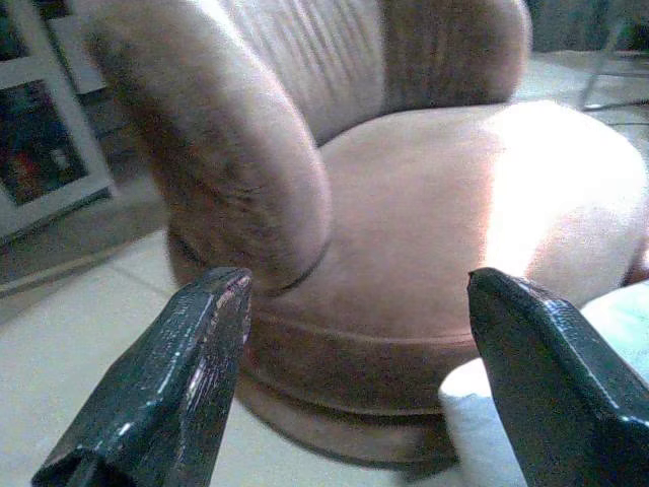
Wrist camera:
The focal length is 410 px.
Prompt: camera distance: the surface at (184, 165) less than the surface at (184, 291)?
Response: No

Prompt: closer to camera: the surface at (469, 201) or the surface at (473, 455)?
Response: surface at (473, 455)

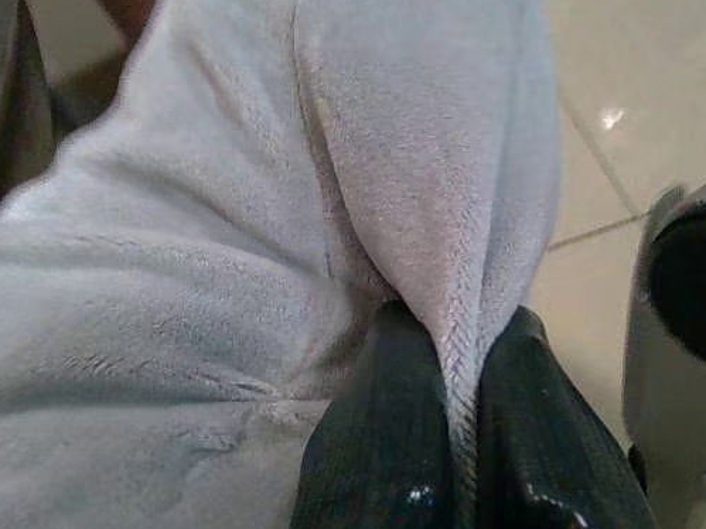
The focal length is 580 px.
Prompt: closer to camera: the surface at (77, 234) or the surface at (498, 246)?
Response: surface at (498, 246)

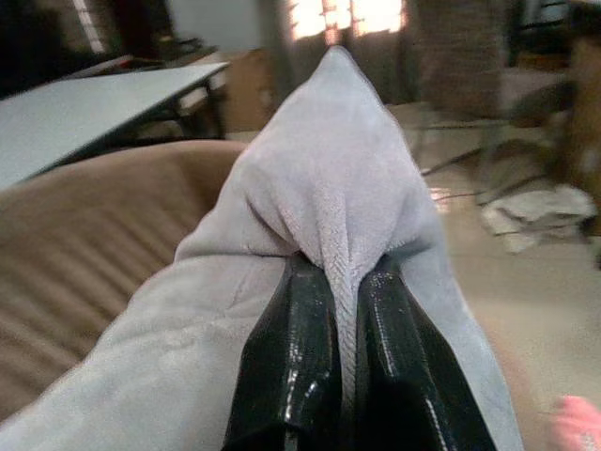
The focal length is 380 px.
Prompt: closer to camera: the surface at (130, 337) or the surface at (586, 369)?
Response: surface at (130, 337)

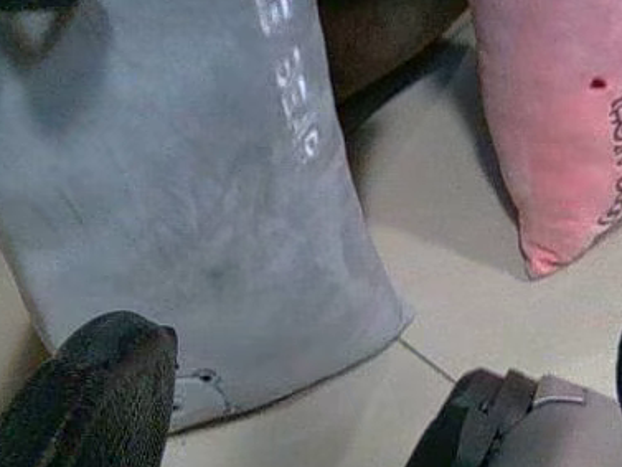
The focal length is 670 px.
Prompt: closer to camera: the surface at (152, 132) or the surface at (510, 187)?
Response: surface at (152, 132)

